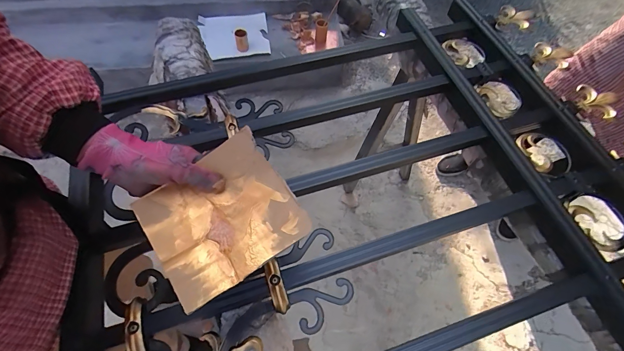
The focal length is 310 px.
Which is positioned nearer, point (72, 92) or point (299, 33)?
point (72, 92)

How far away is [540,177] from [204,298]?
0.54 metres

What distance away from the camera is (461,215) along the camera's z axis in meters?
0.48

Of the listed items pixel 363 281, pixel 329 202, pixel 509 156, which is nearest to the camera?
pixel 509 156

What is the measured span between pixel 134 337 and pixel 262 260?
19.9 centimetres

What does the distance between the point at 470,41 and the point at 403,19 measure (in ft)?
0.52

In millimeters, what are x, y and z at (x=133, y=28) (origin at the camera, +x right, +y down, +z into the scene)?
(-781, -641, 1370)

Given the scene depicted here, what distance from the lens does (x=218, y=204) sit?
0.36 m

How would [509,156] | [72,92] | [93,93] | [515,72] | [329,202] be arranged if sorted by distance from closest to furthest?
[72,92]
[93,93]
[509,156]
[515,72]
[329,202]

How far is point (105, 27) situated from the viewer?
1342mm

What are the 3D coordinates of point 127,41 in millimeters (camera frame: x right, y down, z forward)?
(-795, -577, 1350)

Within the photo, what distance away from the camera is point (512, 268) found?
120.9cm

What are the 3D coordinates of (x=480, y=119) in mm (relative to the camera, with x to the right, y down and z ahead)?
(309, -104, 576)

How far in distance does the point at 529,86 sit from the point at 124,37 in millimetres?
1499

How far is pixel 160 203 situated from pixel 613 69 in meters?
1.04

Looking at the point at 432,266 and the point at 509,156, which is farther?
the point at 432,266

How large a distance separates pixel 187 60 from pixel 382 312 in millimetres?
978

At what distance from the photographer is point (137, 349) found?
1.241ft

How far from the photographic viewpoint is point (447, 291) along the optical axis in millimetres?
1128

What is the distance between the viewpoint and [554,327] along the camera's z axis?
3.441ft

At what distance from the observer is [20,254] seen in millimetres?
326

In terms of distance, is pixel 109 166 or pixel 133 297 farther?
pixel 133 297

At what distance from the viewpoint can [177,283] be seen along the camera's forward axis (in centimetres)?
31.4
